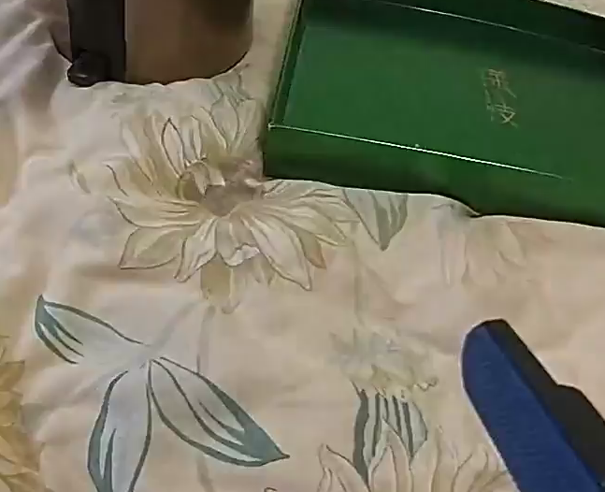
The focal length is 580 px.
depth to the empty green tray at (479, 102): 36.3 cm.
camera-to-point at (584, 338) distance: 25.6 cm.
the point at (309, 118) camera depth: 32.8 cm.
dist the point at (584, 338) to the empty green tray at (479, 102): 17.7 cm.
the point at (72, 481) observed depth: 18.8 cm.
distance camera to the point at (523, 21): 42.8 cm.
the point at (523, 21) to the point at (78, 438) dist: 43.6 cm.
